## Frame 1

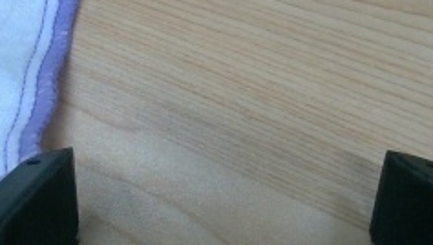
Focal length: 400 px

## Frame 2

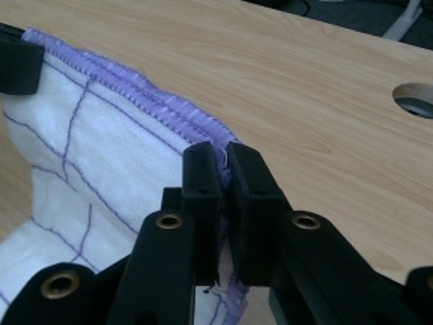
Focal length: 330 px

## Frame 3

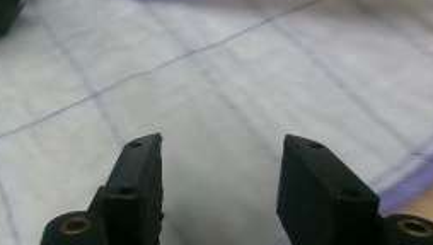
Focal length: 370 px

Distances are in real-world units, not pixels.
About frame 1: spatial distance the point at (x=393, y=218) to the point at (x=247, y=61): 6.7 cm
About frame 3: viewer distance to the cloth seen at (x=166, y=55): 16.7 cm
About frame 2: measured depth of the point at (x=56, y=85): 12.2 cm
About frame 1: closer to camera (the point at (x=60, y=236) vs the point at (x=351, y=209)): the point at (x=60, y=236)
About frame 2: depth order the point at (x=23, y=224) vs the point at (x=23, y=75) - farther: the point at (x=23, y=224)
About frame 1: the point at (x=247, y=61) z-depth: 13.1 cm
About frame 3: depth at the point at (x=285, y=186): 9.4 cm
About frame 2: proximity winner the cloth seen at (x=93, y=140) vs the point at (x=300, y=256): the point at (x=300, y=256)
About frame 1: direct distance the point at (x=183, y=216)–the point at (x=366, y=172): 5.2 cm
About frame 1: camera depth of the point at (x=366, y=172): 11.2 cm
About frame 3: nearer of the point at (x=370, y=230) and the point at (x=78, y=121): the point at (x=370, y=230)
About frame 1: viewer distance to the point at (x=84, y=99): 12.0 cm
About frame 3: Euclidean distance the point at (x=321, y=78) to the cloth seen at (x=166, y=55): 6.8 cm
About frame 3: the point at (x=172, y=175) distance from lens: 13.2 cm
